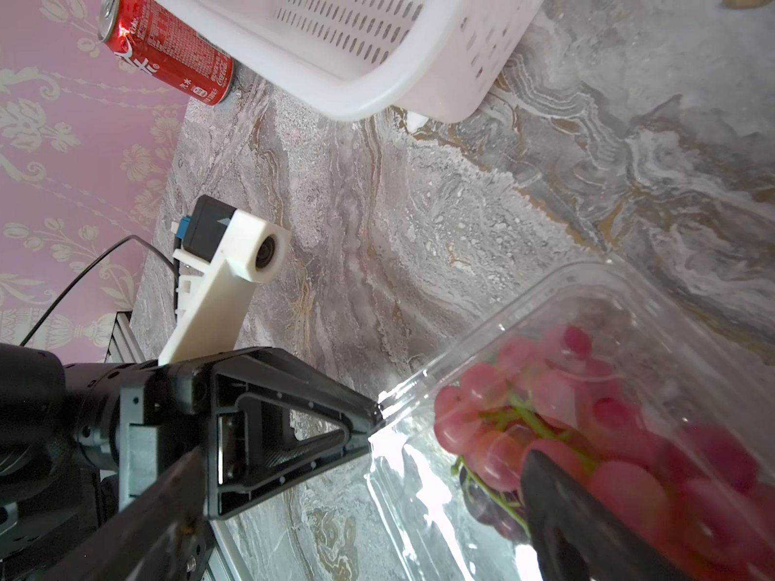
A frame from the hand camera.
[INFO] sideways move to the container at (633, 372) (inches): right 4.8
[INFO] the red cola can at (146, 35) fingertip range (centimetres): 39.4
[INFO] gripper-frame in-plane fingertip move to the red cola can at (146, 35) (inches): left 7.9, up 5.8
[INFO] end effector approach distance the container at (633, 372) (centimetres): 5.3
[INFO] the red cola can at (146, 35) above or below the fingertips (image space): above
